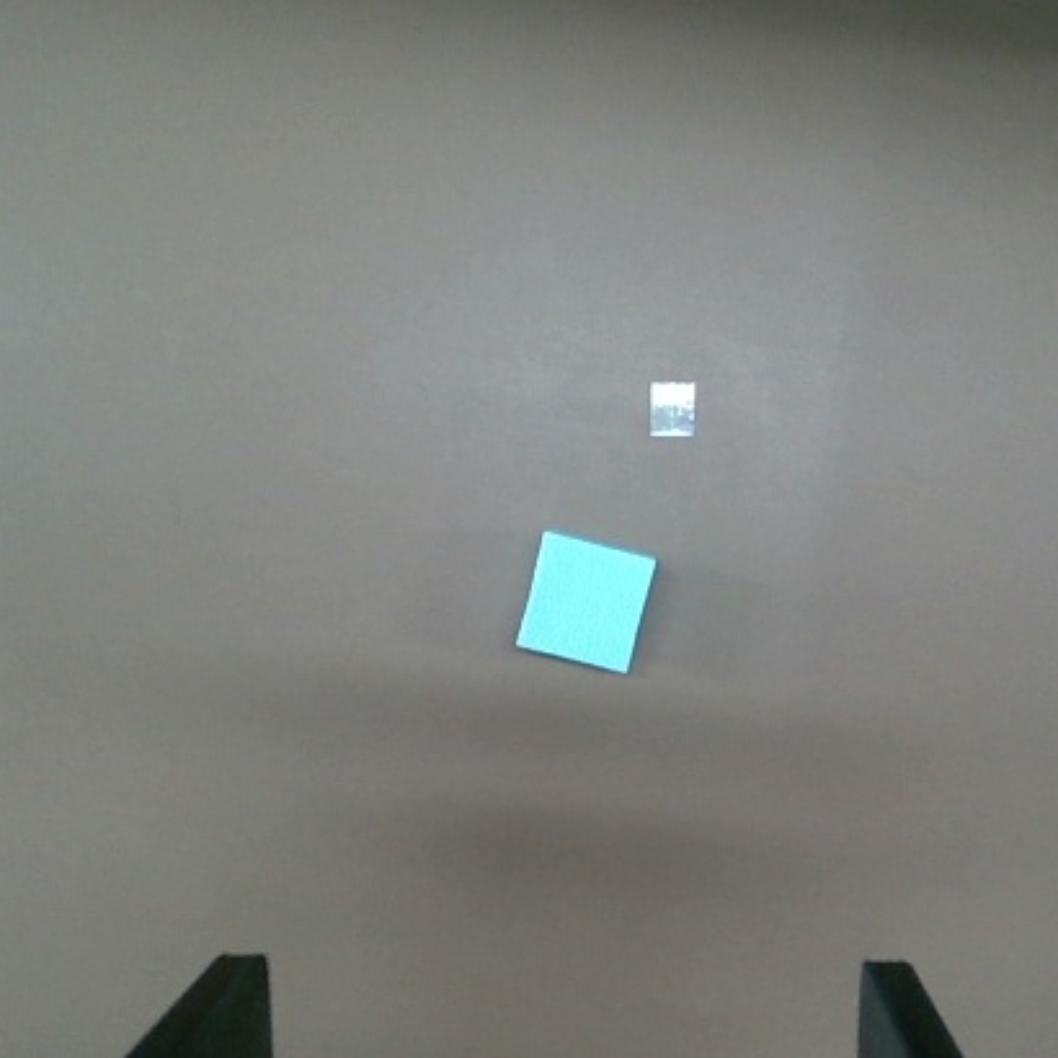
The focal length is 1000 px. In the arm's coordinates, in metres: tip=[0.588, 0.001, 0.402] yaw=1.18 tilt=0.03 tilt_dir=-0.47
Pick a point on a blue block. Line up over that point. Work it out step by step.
Blue block: at (587, 597)
Where the gripper would land: (614, 643)
Offset right in the picture ≈ -0.014 m
Offset up in the picture ≈ 0.023 m
Picture right, in the arm's axes = (cos(yaw), sin(yaw)) = (cos(1.18), sin(1.18)) = (0.381, 0.925)
Picture up, in the arm's axes = (-sin(yaw), cos(yaw)) = (-0.925, 0.381)
Move = offset right × picture right + offset up × picture up = -0.014 × (0.381, 0.925) + 0.023 × (-0.925, 0.381) = (-0.027, -0.004) m
New position = tip + move = (0.588, 0.001) + (-0.027, -0.004) = (0.561, -0.003) m
Distance to move = √((-0.027)² + (-0.004)²) = 0.027 m
Lined up to begin with (within 0.02 m)? 0.027 ≥ 0.02, so no
